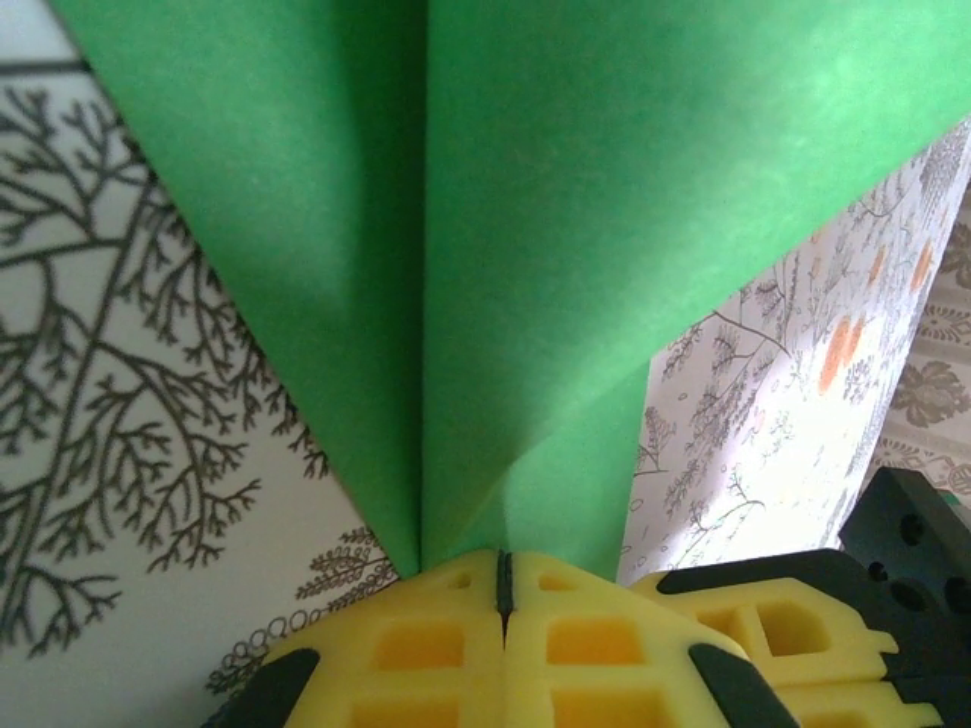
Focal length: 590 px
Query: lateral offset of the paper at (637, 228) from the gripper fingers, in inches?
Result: It's 0.5 in to the right.
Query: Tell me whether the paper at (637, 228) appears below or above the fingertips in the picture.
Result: The paper at (637, 228) appears above the fingertips in the picture.
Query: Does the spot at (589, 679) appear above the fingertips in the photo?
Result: No.
